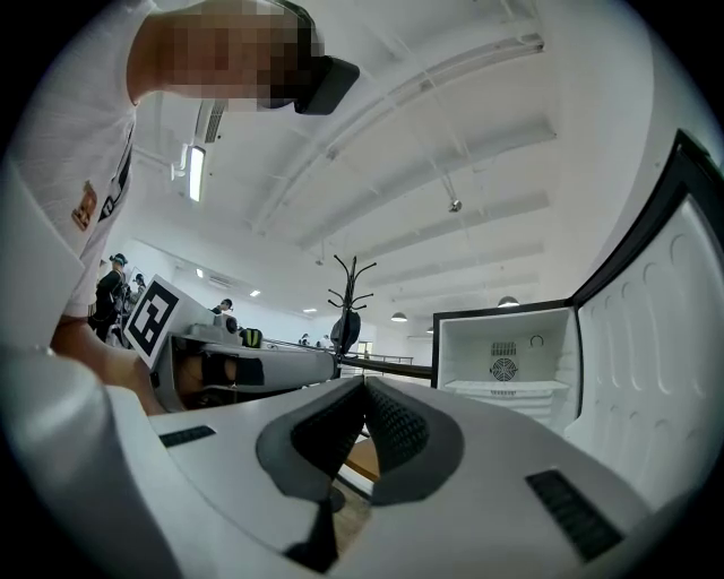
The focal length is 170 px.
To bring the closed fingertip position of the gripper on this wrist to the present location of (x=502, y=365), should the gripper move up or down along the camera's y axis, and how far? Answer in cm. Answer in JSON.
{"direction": "down", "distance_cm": 32.6}

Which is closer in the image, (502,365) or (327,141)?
(502,365)

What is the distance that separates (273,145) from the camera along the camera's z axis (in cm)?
225.8

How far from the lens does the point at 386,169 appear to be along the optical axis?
2714 mm

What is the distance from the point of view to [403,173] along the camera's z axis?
9.043 feet

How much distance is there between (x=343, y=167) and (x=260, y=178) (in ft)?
5.545

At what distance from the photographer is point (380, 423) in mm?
81

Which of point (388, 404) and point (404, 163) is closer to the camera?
point (388, 404)

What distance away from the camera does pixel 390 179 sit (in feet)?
9.445

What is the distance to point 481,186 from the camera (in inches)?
106.83

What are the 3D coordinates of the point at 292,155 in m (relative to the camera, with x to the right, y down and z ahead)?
(-1.261, -2.387, 2.453)

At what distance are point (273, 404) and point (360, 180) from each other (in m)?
3.569

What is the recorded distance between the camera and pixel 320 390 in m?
0.080

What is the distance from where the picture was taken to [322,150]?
2.419m

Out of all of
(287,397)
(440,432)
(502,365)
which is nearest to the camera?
(440,432)

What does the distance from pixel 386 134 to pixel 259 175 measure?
250.3 centimetres

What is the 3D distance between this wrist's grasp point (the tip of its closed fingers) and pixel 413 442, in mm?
59

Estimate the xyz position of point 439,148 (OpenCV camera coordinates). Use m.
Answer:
(1.313, -2.427, 2.305)

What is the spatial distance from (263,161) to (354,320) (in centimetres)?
334.0

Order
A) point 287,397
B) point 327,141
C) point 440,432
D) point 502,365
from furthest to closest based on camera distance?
point 327,141 > point 502,365 > point 287,397 > point 440,432

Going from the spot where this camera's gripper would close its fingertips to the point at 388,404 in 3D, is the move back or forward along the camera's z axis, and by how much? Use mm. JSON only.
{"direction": "back", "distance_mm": 29}

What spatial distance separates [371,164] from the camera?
2.663 metres

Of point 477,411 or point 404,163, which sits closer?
point 477,411

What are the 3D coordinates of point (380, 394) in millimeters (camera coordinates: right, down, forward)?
(10, 58, 85)

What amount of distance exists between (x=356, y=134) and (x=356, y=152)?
31.4 centimetres

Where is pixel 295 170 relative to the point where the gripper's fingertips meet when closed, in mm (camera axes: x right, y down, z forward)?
(-1253, -2282, 2584)

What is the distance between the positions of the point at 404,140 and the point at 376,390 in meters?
3.396
